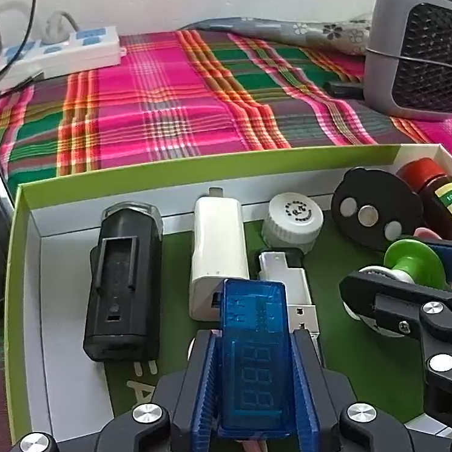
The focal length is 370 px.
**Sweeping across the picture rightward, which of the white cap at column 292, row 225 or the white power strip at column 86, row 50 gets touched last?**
the white cap

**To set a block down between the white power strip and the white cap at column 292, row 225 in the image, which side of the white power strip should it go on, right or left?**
right

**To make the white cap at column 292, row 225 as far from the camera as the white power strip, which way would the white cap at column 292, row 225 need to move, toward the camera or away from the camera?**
away from the camera

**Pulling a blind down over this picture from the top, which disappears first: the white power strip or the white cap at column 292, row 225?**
the white power strip

